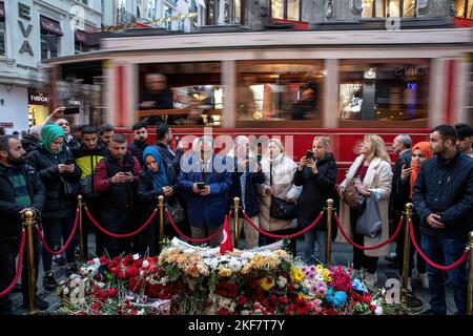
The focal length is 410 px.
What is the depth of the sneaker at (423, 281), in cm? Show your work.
Edge pixels: (424, 273), (424, 288)
True size across the view ≈ 21.8 cm
Size in pixels = 288 - 273 = 15 px
Distance from the camera = focal length · true size / size in pixels = 410 · 21.8 / 15 = 595.9 cm
